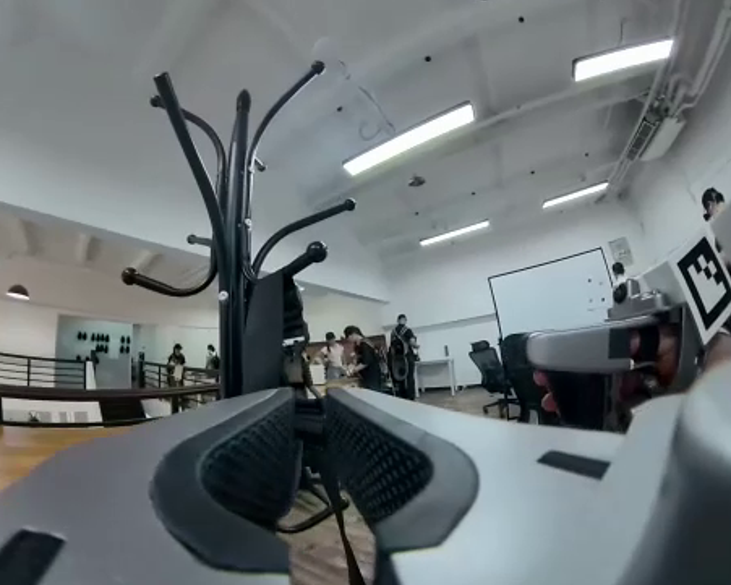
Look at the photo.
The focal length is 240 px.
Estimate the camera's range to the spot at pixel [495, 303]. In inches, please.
Somewhere near 92.8 inches.
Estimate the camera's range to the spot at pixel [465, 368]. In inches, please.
Somewhere near 204.3 inches.
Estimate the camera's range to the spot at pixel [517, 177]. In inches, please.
Somewhere near 150.0 inches.
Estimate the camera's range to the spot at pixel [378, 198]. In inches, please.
Somewhere near 157.9 inches.
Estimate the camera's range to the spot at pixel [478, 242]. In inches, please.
Somewhere near 205.4 inches.
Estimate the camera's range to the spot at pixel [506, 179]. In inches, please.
Somewhere near 151.3 inches.
